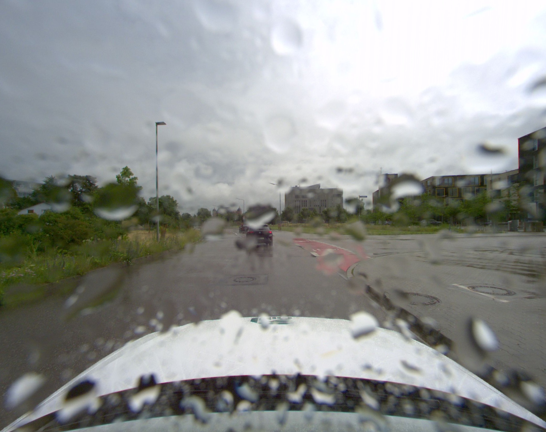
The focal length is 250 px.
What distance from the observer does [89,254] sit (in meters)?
8.95

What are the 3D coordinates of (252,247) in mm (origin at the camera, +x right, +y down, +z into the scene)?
(-1354, 1997, 16372)

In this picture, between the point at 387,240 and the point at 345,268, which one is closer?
the point at 345,268

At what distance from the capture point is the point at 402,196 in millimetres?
47725

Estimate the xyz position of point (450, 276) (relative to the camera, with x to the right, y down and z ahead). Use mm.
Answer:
(4262, 1446, 6159)

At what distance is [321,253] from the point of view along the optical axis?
40.9ft

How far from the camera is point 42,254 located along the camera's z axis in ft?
35.2

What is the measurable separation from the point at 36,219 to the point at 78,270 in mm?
6325

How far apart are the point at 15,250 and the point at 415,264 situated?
1347 centimetres

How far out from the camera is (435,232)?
26.8 metres

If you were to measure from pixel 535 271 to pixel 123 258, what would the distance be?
13393 mm

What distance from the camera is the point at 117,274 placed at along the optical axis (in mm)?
9556

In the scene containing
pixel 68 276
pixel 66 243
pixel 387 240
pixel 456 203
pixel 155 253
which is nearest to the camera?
pixel 68 276

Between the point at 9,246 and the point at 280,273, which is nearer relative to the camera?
the point at 280,273

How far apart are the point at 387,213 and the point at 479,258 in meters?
59.1

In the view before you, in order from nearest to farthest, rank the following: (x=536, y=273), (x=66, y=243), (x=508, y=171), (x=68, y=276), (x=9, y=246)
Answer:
(x=536, y=273)
(x=68, y=276)
(x=9, y=246)
(x=66, y=243)
(x=508, y=171)

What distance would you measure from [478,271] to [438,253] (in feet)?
16.8

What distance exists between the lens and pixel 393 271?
23.6 feet

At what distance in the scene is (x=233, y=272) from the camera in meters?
8.07

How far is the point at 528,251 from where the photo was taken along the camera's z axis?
12376 mm

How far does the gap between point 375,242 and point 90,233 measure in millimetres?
17021

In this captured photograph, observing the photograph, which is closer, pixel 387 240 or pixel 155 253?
pixel 155 253

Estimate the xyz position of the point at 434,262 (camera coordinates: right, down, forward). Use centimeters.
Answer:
(546, 156, 866)
